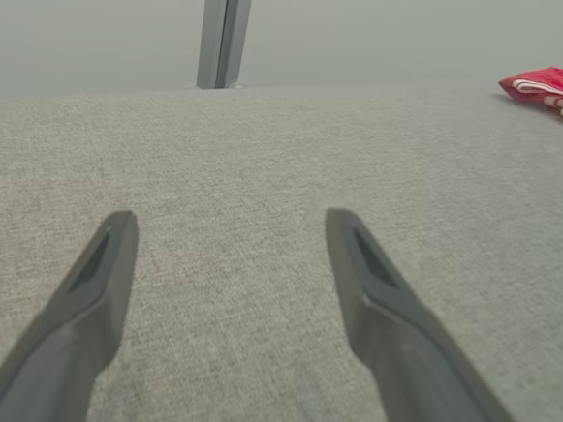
Tell me the distance from the viewpoint to the spot at pixel (203,171). [m] Digits only.
0.211

How far from the spot at pixel (491,353) is the spot at pixel (294,333), in m? Digits only.
0.064

Report the point-to-point distance between the spot at pixel (20,221) and the spot at pixel (562,320). [m] Digits only.
0.195

Does the spot at pixel (294,333) appear deeper in the image than the spot at pixel (157,15)?
nope

Depth of the spot at pixel (491,353) from the viewer, in m? Digits only.
0.157

